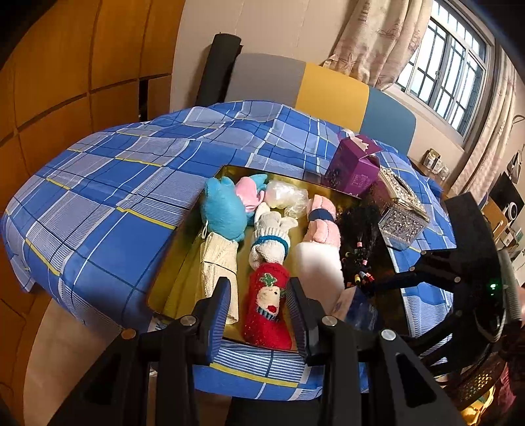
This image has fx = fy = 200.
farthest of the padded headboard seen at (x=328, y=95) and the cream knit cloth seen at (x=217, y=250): the padded headboard
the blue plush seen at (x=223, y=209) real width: 2.2 inches
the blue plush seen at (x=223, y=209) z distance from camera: 9.4 inches
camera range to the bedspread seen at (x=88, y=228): 9.4 inches
